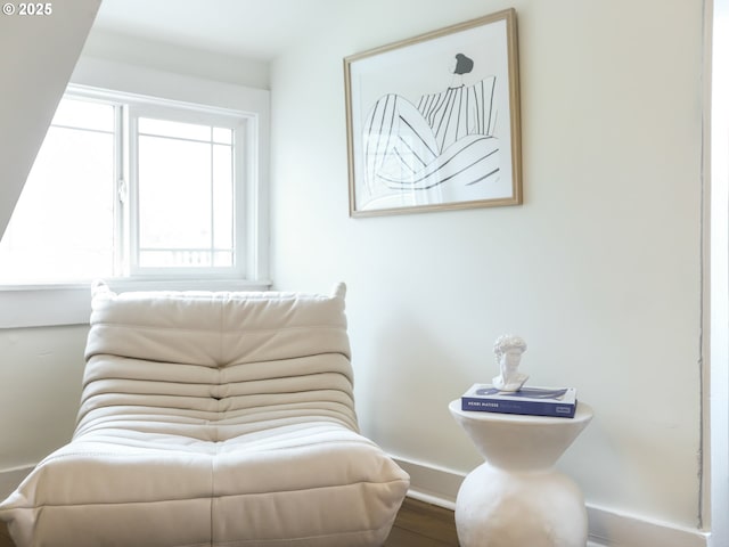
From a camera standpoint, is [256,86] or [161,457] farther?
[256,86]

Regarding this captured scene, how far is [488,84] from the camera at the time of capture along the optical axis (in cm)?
234

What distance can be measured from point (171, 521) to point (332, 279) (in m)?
1.46

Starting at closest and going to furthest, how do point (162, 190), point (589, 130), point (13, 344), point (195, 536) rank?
point (195, 536)
point (589, 130)
point (13, 344)
point (162, 190)

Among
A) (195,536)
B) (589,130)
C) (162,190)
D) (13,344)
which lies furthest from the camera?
(162,190)

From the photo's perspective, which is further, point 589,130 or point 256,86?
point 256,86

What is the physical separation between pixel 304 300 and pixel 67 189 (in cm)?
112

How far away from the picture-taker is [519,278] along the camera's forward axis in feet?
7.55

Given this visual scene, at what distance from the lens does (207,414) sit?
2.29 meters

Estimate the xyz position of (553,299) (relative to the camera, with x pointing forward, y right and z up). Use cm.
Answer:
(221, 61, -8)

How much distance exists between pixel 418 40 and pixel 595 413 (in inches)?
57.5

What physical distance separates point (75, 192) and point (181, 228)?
0.49 metres

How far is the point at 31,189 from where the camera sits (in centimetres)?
271

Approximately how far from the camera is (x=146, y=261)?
3018mm

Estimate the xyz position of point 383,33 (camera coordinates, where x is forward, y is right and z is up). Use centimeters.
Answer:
(272, 7, 95)

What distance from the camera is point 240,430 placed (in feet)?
7.09

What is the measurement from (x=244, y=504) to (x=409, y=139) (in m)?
1.48

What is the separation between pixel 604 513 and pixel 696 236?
87 centimetres

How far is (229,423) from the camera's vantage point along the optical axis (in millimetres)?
2230

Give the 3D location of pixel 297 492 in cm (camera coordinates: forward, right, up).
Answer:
(176, -17, -56)

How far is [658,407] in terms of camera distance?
1973mm

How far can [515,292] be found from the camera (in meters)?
2.32

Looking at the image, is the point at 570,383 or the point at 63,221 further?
the point at 63,221
